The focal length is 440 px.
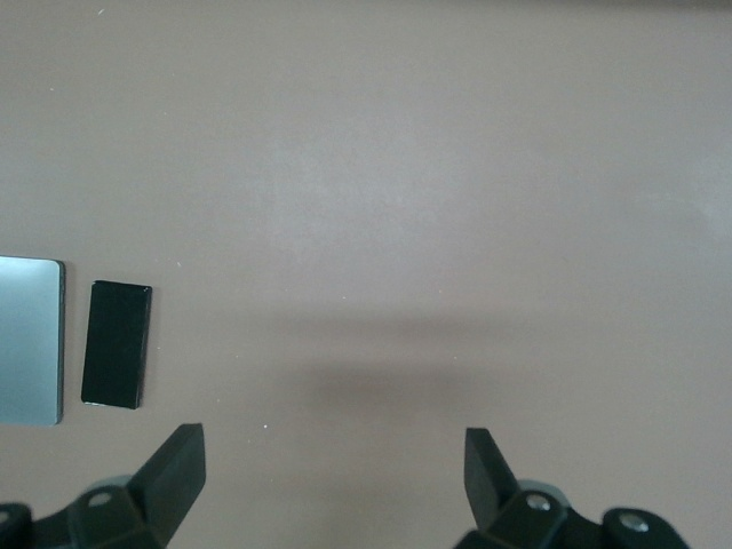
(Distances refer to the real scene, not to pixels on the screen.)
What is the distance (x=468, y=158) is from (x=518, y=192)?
0.249ft

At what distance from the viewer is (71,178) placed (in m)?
0.55

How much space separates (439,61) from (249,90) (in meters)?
0.23

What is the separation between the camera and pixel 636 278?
0.56m

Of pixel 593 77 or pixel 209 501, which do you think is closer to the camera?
pixel 593 77

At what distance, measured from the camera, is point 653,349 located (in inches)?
22.25

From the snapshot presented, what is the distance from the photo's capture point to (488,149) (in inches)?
21.48

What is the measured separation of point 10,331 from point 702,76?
0.92 metres

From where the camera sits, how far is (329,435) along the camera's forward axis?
570mm

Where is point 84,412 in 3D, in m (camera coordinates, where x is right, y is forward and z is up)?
(-0.368, 0.566, -0.176)

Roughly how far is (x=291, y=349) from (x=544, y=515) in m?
0.48

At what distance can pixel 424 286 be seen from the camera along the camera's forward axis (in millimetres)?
557

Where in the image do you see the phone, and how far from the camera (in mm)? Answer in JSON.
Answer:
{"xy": [116, 343], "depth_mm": 551}

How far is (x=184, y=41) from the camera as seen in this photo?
0.53 meters

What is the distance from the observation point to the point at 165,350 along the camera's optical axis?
56.1 centimetres

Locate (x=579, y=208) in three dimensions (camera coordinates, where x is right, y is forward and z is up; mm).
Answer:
(263, 552, 85)
